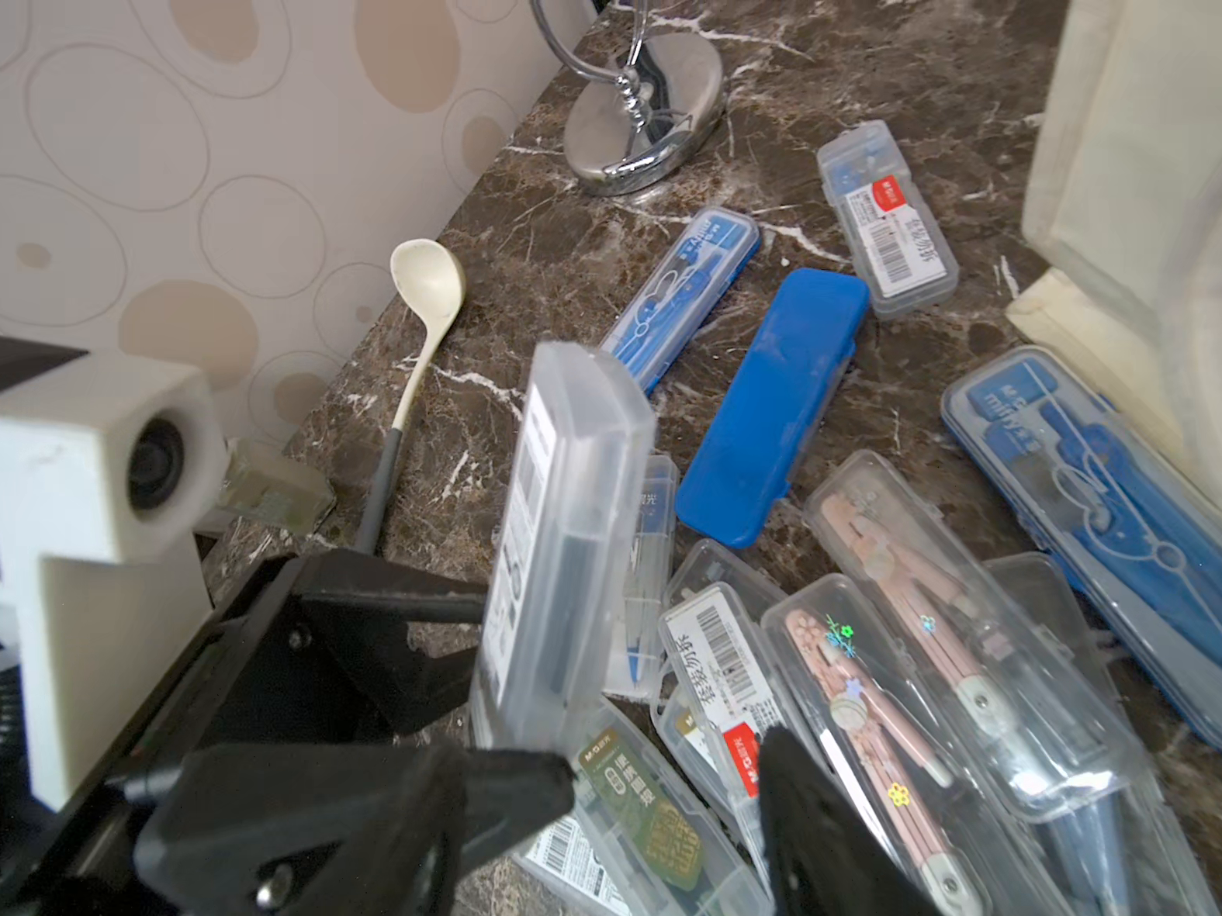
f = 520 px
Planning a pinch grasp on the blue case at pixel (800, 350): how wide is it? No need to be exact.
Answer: 52 millimeters
